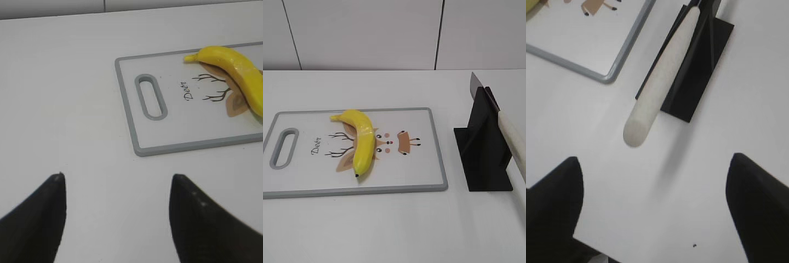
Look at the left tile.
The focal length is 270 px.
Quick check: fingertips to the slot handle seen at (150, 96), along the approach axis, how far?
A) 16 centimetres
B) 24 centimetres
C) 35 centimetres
C
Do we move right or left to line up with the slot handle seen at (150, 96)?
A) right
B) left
A
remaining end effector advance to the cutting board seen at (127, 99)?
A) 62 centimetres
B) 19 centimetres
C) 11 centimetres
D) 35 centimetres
D
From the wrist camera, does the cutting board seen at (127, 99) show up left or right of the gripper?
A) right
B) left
A
